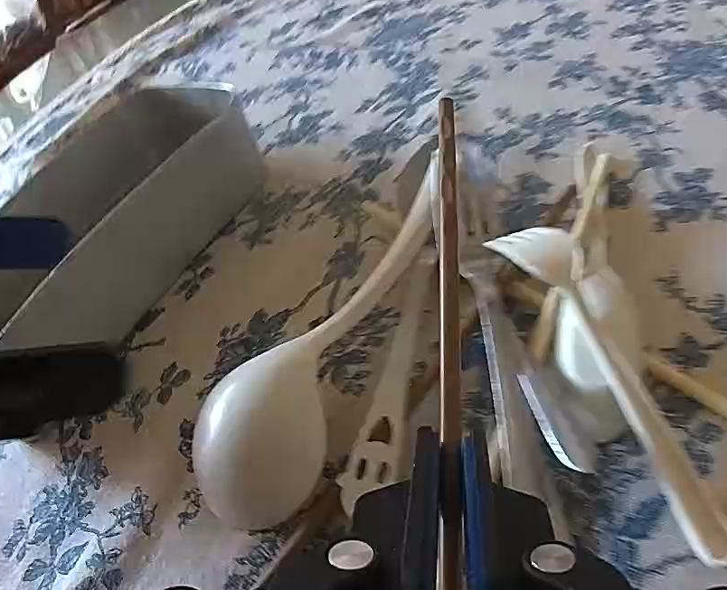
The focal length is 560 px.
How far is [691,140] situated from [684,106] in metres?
0.039

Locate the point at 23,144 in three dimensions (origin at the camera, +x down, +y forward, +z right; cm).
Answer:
(-16.4, 51.4, -38.0)

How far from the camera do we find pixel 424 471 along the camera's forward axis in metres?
0.103

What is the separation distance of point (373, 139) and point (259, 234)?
3.53 inches

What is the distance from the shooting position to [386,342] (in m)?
0.212

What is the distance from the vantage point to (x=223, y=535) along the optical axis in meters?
0.176

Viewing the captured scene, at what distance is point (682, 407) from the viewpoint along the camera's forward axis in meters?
0.162

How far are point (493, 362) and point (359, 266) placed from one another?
8.4 cm

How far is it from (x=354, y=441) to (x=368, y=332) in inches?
1.84

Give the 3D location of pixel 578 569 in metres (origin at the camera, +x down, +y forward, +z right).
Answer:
(0.041, 0.071, 0.031)

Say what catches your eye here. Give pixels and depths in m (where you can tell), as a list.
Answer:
- thin brown chopstick (446, 261)
- big white ladle spoon (264, 424): 0.171 m
- grey rectangular tray (136, 217): 0.243 m

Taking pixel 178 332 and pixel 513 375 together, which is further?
pixel 178 332

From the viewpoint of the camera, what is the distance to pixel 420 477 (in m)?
0.101

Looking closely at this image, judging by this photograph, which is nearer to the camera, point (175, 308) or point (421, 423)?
point (421, 423)

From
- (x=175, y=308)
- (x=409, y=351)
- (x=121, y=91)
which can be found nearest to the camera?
(x=409, y=351)

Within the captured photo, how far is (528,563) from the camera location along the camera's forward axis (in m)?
0.074

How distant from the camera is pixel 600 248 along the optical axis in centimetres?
20.3

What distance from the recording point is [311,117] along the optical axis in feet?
1.157
